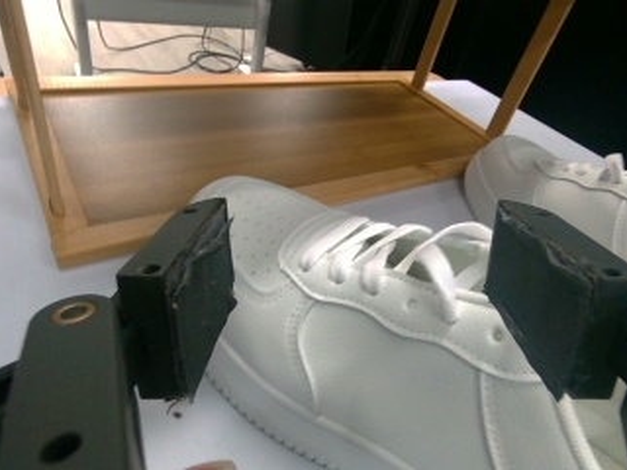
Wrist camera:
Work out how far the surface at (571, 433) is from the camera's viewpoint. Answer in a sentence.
The surface at (571, 433) sits 0.128 m from the camera.
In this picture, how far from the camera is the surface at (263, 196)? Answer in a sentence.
From the viewpoint of this photo, the surface at (263, 196) is 0.224 m away.
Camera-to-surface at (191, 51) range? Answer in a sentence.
Measured from the camera, the surface at (191, 51) is 2.291 m away.
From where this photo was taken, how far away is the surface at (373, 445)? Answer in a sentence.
The surface at (373, 445) sits 0.161 m from the camera.
